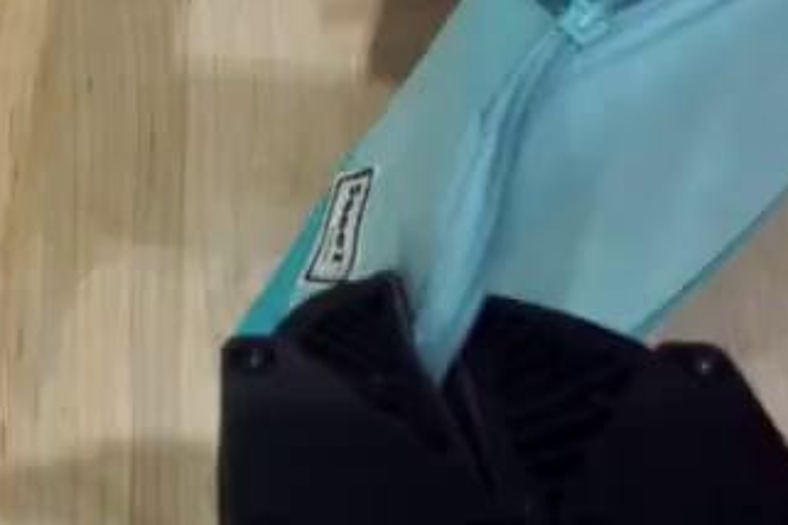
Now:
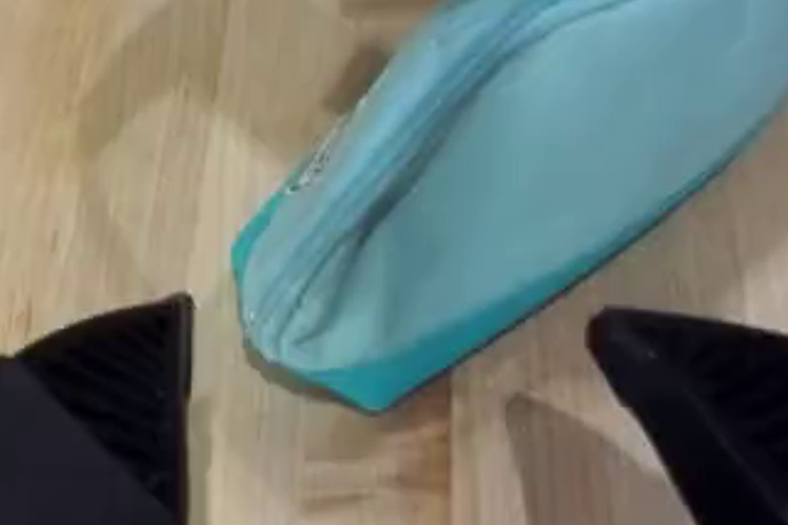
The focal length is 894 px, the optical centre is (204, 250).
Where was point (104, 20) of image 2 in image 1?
[42, 54]
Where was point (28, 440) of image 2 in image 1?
on the gripper
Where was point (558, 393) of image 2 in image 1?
hidden
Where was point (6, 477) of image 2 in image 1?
on the gripper
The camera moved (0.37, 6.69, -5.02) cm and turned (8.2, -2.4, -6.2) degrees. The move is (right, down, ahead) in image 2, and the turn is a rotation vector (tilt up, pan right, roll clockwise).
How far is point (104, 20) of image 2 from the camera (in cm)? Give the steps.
Match in image 1: (42, 54)
Lens distortion: small
Without the rotation = (42, 54) rotated by (-8.2, 2.4, 6.2) degrees = (98, 172)
Shift in y = 172 - 20 = 152 px
Pixels from centre = 172 - 250 = -78 px
Depth = (focal length * move down - pixels from centre * move ahead) / shift = (894 * 6.69 - (-78) * (-5.02)) / 152 = (5980.86 - 391.56) / 152 = 5589.3 / 152 = 36.8 cm
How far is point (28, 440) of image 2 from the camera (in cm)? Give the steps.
Match in image 1: it moves with the camera, so can't triangulate
Depth: about 15.7 cm
